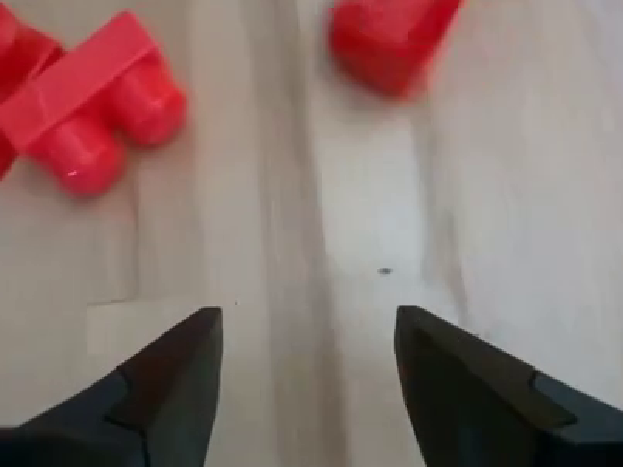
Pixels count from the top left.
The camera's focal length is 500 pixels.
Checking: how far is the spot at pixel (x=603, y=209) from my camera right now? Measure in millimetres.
It's about 190 mm away.
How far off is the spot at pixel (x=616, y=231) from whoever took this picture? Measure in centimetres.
Estimated at 19 cm.
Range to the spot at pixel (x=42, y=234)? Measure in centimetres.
Looks like 19 cm.
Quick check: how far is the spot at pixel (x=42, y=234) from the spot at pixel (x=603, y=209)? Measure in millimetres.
Somewhere around 212 mm.
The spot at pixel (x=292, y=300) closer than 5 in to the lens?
No.
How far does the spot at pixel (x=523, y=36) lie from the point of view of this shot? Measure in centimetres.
21 cm from the camera.
